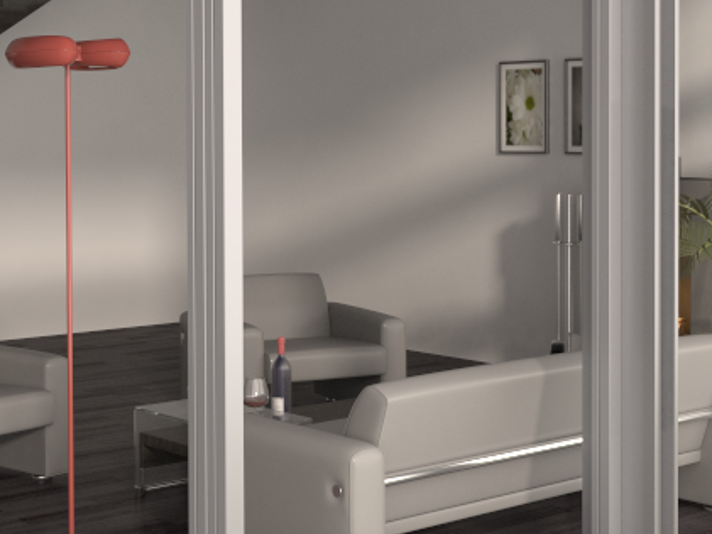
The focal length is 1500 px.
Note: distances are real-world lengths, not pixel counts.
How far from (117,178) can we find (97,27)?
3.74 ft

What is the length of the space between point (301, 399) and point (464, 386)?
3613 mm

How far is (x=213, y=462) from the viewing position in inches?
145

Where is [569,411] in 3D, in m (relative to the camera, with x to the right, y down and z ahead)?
(0.74, 0.50, 5.29)

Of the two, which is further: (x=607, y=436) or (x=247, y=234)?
(x=247, y=234)

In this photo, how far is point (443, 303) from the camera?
9.98 meters

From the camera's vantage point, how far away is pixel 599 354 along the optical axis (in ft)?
15.6

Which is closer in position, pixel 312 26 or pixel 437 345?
pixel 437 345

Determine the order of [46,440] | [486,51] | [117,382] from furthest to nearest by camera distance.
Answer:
[486,51] > [117,382] > [46,440]

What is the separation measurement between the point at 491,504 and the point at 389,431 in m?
0.66

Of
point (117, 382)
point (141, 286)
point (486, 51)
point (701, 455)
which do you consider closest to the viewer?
point (701, 455)

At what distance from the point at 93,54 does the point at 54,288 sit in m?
6.61

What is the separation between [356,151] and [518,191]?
5.09 feet

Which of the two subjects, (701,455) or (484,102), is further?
(484,102)

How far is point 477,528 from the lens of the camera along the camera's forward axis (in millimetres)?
5739

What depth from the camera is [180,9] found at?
11.5 m

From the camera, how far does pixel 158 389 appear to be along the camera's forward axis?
28.6ft

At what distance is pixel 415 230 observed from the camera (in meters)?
10.1

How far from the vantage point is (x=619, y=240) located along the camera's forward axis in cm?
471

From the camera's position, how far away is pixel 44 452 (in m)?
6.39

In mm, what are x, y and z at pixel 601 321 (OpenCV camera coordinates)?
(764, 169, 4725)

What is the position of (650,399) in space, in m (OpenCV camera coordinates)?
(0.90, 0.40, 4.67)

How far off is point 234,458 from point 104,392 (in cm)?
508
